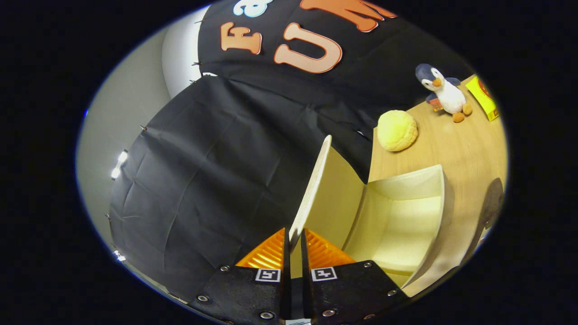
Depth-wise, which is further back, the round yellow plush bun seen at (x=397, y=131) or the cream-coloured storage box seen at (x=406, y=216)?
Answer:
the round yellow plush bun
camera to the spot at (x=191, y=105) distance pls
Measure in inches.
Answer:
Roughly 27.8 inches.
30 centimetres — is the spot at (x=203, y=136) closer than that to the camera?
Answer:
No.
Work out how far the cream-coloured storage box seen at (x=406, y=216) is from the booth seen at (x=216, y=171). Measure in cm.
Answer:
They're about 77.4 centimetres apart.
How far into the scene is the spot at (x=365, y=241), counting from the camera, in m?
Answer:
Its depth is about 0.285 metres.
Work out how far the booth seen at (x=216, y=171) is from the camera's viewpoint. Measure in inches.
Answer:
I'd say 25.8 inches.
